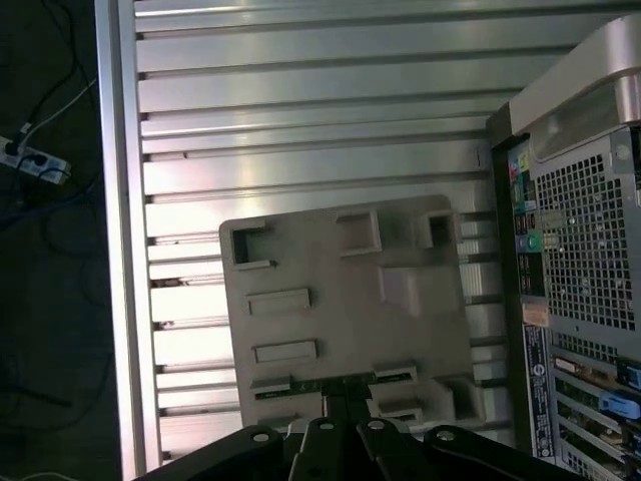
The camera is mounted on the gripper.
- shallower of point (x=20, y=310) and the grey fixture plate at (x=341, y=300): The grey fixture plate at (x=341, y=300).
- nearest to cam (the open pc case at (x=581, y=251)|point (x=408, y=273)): Point (x=408, y=273).
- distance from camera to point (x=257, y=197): 37.5 centimeters.
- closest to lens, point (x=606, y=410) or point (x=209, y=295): Point (x=606, y=410).
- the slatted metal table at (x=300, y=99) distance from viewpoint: 37.9 centimeters.
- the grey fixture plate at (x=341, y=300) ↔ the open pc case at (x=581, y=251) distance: 19.1 centimeters.
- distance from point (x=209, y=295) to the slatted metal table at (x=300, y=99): 20.4 centimeters.
